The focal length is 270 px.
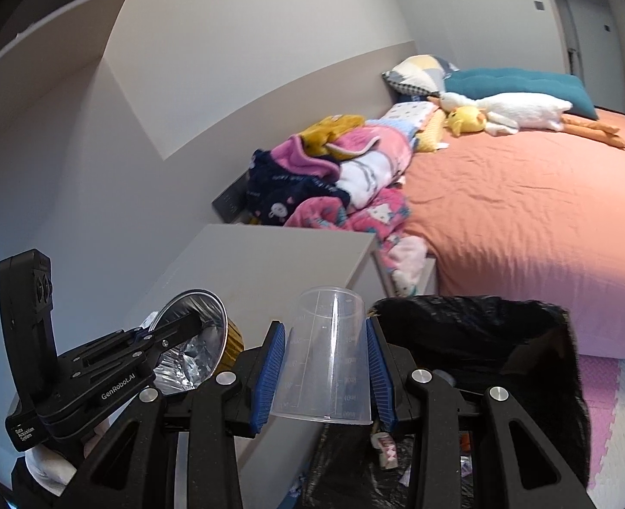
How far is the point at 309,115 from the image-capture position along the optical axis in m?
0.942

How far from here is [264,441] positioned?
0.243 m

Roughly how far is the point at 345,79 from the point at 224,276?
1.123 metres

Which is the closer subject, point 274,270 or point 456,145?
point 274,270

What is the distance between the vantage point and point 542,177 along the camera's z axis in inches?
25.78

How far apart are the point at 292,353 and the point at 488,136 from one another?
1332 millimetres

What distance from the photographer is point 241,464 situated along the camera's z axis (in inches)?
8.50

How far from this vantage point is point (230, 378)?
7.5cm

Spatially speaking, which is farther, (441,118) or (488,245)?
(441,118)

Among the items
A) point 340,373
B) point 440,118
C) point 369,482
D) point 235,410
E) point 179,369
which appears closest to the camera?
point 235,410

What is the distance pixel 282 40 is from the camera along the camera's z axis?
2.507ft

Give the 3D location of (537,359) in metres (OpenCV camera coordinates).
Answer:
(0.383, 0.177, 0.302)

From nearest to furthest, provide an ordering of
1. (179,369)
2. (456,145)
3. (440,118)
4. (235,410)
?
(235,410), (179,369), (456,145), (440,118)

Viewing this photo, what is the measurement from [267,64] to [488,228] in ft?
2.939

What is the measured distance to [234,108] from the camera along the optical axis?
692mm

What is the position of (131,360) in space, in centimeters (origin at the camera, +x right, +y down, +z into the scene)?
(-10.7, 6.0, 11.9)

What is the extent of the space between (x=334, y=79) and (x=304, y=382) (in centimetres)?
126.5

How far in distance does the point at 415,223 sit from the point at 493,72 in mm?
1485

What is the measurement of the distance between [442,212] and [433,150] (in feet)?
1.516

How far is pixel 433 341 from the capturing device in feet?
1.301

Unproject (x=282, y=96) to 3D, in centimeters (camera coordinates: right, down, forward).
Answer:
(-11.1, -56.6, 82.4)

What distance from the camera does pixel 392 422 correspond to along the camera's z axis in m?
0.060

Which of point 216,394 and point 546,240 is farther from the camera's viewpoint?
point 546,240
